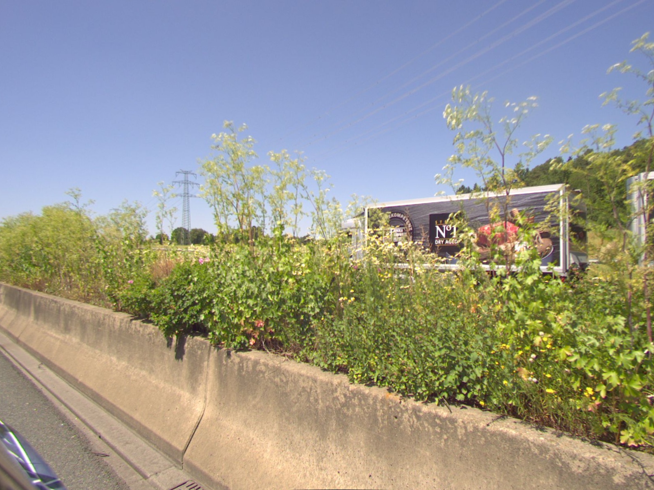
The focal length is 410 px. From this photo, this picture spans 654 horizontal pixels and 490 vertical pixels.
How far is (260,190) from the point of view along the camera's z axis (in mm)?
3489

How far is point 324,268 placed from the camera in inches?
120

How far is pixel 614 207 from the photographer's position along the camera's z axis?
166 centimetres

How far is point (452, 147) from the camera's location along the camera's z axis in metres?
2.48

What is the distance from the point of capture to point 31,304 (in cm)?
722

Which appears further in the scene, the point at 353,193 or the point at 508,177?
the point at 353,193

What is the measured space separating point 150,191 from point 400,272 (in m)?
2.62

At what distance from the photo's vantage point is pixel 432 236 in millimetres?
2817

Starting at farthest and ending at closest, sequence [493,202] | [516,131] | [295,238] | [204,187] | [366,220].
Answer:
[366,220] → [204,187] → [295,238] → [493,202] → [516,131]

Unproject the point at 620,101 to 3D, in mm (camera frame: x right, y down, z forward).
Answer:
(1435, -681, 1939)

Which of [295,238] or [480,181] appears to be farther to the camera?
[295,238]

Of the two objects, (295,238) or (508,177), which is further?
(295,238)

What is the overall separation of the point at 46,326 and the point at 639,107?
752 cm

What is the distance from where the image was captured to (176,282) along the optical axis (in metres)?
3.50

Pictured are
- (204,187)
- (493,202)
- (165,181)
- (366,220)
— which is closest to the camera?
(493,202)

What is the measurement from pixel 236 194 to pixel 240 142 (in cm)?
43

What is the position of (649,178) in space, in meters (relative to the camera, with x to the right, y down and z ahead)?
(1.55, -0.31, 1.89)

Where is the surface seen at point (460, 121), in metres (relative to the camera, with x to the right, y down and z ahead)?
(0.86, -0.77, 2.58)

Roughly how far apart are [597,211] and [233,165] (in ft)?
8.80

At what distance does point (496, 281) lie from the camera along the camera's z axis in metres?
2.88

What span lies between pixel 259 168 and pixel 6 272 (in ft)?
28.0

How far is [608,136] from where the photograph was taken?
1610mm

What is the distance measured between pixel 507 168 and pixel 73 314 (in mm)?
5540
